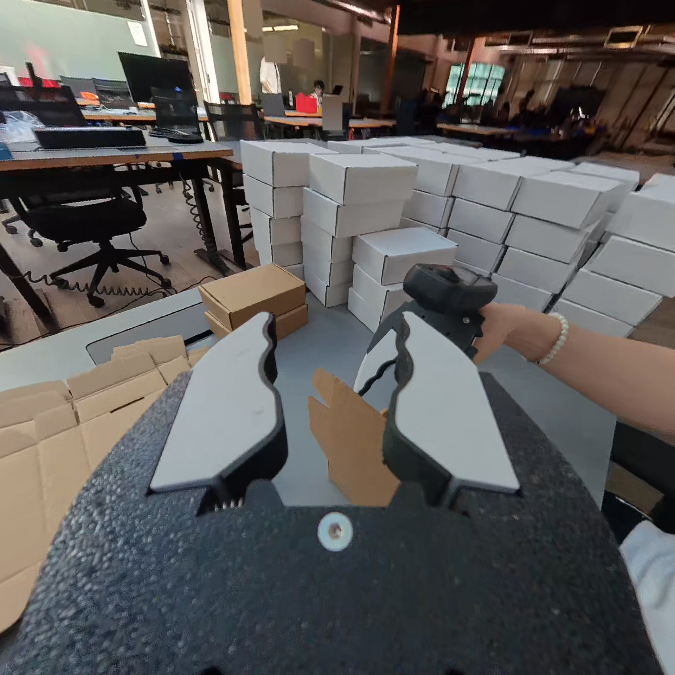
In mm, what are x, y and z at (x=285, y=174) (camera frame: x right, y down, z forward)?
(-90, -284, 493)

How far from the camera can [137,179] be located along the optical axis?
4.601ft

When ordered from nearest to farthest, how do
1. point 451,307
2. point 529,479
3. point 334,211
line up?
point 529,479 → point 451,307 → point 334,211

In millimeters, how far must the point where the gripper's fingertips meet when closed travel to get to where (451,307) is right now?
107

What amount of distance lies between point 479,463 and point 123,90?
5.627m

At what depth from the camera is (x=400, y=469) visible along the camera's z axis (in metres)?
0.073

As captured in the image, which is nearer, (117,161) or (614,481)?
(614,481)

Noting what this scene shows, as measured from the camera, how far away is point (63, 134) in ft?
3.999

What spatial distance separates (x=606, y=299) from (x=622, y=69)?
789.7cm

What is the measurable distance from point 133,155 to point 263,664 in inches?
68.78

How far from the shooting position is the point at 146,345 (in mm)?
458

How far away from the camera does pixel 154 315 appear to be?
1.801 feet

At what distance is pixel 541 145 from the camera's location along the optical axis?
4484 mm

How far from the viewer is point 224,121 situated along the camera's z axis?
2.127 m

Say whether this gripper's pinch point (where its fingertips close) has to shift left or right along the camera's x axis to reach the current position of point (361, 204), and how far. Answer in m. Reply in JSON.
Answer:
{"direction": "right", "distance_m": 0.040}

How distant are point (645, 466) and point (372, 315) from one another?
460 mm

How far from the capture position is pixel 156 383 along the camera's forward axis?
0.415m

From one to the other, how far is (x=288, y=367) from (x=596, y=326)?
0.514 meters

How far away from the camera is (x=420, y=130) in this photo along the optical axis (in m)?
4.169

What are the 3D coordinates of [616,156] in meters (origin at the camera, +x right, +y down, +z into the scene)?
(3.347, -2.170, 3.398)

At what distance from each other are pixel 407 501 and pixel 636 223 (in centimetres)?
56.3

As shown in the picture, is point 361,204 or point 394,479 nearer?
point 394,479

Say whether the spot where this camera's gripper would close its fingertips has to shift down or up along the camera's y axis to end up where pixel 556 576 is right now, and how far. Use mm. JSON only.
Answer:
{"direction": "down", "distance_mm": 50}

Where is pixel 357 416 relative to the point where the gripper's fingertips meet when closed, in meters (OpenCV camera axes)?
(0.015, 0.070, 0.072)

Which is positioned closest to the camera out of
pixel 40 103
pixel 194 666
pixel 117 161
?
pixel 194 666

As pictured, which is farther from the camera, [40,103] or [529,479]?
[40,103]

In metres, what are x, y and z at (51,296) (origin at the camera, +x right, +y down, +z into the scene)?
(-1.772, -0.254, 1.754)
